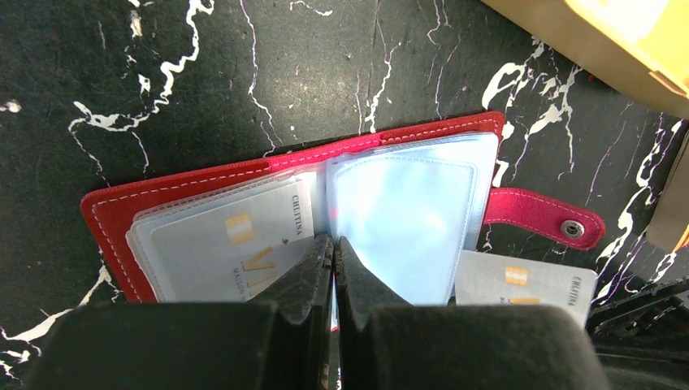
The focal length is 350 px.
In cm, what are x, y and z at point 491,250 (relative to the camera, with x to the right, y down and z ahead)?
(8.9, 3.0, 20.3)

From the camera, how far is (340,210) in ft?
0.446

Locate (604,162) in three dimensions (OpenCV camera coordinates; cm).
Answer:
(15.3, -2.1, 19.9)

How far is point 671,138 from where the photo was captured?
0.697 ft

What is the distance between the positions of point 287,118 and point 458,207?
0.084 metres

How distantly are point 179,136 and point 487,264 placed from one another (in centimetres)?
13.2

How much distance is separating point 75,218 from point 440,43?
0.442ft

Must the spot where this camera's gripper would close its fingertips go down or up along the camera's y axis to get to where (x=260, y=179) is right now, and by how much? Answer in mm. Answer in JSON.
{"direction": "up", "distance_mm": 24}

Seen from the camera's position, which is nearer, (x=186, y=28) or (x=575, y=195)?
(x=186, y=28)

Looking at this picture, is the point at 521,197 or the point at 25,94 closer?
the point at 25,94

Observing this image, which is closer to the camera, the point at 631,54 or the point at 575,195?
the point at 631,54

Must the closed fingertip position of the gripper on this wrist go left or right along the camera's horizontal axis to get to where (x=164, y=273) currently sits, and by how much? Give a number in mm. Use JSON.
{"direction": "left", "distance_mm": 57}

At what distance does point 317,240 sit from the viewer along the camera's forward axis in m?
0.133

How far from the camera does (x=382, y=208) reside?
0.465 feet

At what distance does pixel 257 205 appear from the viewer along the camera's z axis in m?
0.123

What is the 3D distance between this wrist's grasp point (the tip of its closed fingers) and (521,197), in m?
0.094

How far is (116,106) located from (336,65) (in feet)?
0.219

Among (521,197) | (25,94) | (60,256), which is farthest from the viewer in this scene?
(521,197)

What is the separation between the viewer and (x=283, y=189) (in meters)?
0.125

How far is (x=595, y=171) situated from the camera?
0.201 m

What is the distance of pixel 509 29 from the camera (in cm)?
13.1

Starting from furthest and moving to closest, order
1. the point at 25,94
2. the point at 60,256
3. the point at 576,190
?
the point at 576,190 > the point at 60,256 > the point at 25,94

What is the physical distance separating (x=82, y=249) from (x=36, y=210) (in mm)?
18

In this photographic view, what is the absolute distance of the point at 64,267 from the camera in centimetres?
11.6

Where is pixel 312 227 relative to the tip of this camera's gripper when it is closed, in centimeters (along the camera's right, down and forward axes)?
(-0.8, -0.6, -1.1)

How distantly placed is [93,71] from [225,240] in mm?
63

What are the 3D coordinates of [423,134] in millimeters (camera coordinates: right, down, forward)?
(34, -25, 139)
